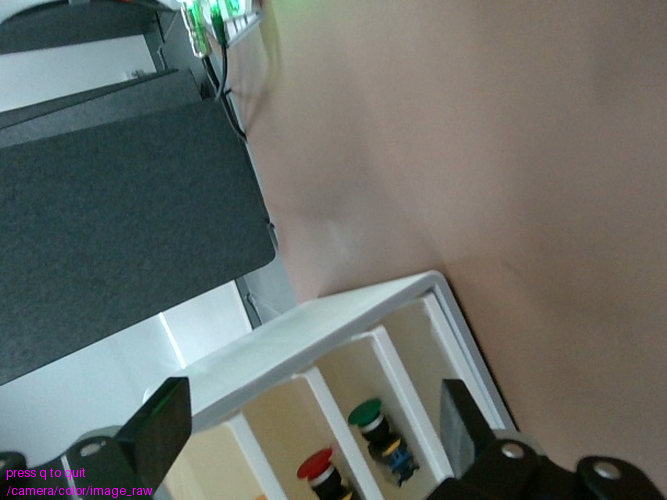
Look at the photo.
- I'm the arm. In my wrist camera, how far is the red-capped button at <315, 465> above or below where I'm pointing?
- In the eye-in-hand camera, the up/down gap between the gripper's aim and the red-capped button at <315, 465> is 0.163 meters down.
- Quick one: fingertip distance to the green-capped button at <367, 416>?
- Distance from the fingertips to the green-capped button at <367, 416>: 0.276 meters.
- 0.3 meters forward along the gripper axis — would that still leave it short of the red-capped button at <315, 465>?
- no
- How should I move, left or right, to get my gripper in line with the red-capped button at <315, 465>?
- To line up with the red-capped button at <315, 465>, the gripper must shift left.
